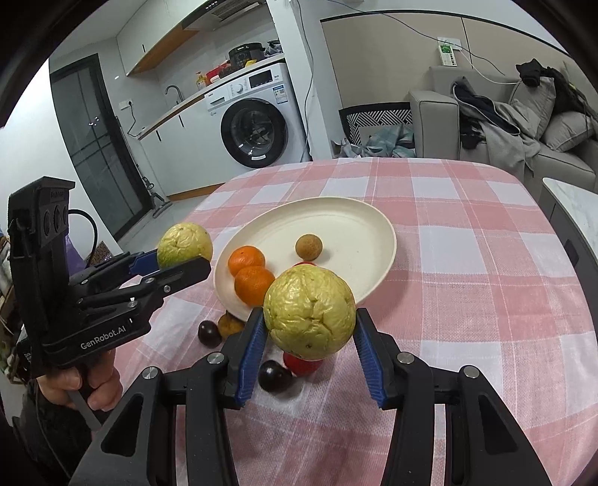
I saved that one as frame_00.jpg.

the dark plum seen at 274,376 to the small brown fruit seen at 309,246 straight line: 140 millimetres.
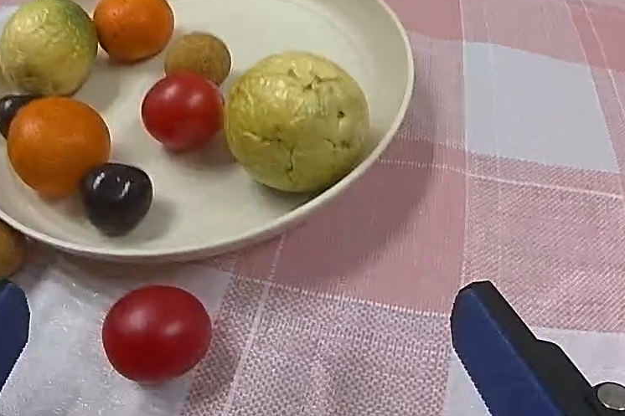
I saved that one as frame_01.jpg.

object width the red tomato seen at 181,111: 32 millimetres.
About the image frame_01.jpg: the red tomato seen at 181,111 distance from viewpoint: 199 millimetres.
